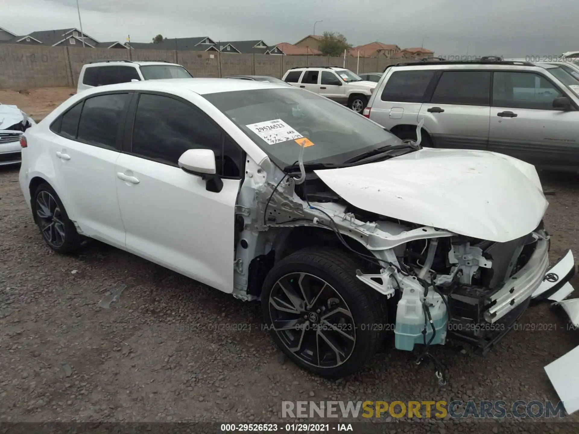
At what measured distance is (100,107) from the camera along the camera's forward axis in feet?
11.7

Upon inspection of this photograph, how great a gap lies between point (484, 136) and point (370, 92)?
8595 mm

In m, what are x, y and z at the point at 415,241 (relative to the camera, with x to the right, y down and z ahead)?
(0.71, 0.14, 2.35)

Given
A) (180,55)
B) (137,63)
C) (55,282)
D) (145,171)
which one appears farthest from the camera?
(180,55)

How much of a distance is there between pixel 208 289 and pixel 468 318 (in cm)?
213

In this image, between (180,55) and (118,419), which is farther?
(180,55)

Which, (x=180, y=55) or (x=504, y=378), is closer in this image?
(x=504, y=378)

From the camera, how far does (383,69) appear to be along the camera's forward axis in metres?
38.7

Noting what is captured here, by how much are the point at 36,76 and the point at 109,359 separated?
26351 mm

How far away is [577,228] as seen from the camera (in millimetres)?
4723

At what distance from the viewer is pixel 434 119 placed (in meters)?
6.61

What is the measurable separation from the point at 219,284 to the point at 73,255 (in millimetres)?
2120

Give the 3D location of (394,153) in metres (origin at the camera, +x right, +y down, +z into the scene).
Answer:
(0.79, -0.48, 3.12)

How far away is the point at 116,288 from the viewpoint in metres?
3.57

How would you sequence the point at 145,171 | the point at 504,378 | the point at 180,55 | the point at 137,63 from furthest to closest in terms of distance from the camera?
the point at 180,55
the point at 137,63
the point at 145,171
the point at 504,378

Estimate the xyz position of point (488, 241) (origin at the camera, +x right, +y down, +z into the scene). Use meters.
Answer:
(1.09, 0.14, 2.28)

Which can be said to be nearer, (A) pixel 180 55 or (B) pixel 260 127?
(B) pixel 260 127

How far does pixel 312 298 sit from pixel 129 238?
1.70m

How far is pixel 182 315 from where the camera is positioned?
125 inches

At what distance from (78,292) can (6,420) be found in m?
1.36

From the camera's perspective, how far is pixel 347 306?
225cm

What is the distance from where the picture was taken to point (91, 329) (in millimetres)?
3031

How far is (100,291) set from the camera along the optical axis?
353cm
